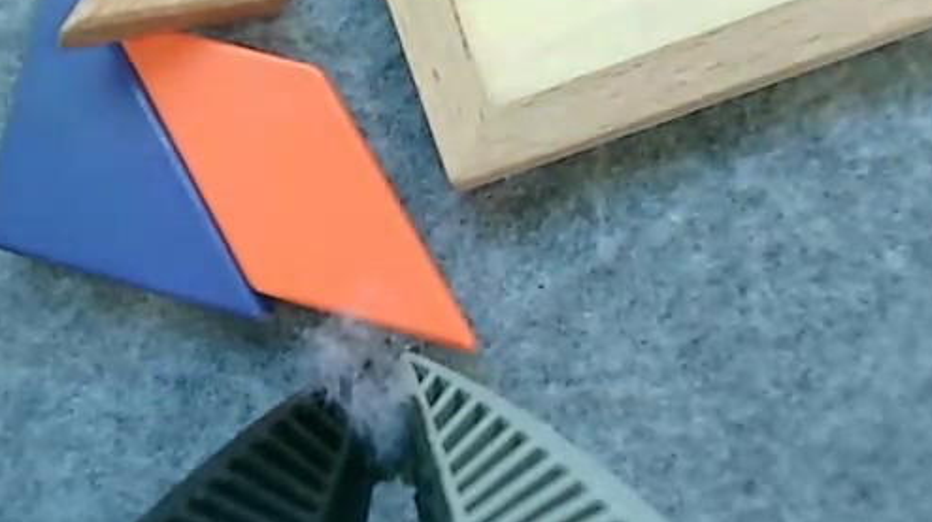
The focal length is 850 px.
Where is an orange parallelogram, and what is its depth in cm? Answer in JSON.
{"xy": [317, 228], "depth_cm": 12.6}
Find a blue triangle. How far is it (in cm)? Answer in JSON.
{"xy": [91, 191], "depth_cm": 12.9}
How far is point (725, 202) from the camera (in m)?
0.130
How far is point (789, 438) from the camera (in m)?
0.128
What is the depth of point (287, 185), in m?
0.127
